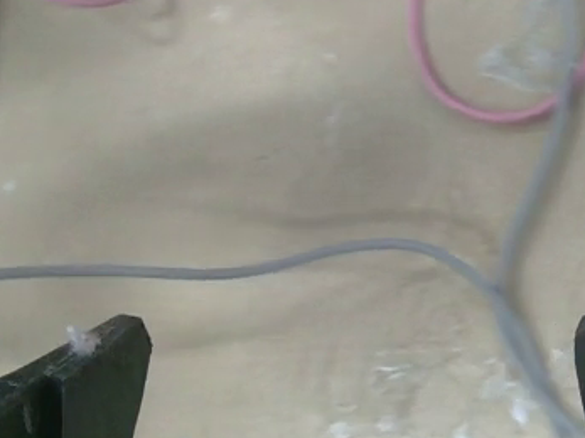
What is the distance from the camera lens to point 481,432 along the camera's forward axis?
280 mm

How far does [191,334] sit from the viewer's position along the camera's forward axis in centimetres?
34.6

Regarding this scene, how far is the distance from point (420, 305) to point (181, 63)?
0.16 meters

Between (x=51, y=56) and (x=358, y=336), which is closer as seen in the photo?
(x=358, y=336)

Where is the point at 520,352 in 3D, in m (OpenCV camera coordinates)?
(0.088, 0.052, 0.274)

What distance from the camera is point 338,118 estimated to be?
31.3 centimetres

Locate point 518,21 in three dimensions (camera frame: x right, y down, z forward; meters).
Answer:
(0.087, -0.076, 0.278)

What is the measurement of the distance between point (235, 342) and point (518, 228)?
138 mm

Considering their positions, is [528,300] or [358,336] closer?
[528,300]

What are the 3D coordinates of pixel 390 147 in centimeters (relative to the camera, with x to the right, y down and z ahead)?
(4.1, -2.9, 30.2)

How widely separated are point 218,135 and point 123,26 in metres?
0.08

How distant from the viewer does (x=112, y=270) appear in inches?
14.50

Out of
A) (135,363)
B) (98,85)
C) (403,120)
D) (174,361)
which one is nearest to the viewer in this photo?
(135,363)

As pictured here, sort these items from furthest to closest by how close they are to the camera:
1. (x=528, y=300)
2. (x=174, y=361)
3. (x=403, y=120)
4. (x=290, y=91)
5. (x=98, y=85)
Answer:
(x=98, y=85), (x=174, y=361), (x=290, y=91), (x=403, y=120), (x=528, y=300)

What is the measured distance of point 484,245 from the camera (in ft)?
0.93

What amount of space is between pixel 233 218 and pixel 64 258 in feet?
0.33

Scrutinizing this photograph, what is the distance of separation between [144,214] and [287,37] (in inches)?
4.28

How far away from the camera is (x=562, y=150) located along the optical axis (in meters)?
0.27

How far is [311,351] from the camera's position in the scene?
1.038 ft

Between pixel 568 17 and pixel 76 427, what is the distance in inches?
9.17

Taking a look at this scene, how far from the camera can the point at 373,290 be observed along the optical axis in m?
0.30

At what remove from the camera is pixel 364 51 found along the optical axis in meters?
0.31

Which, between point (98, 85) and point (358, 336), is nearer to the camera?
point (358, 336)
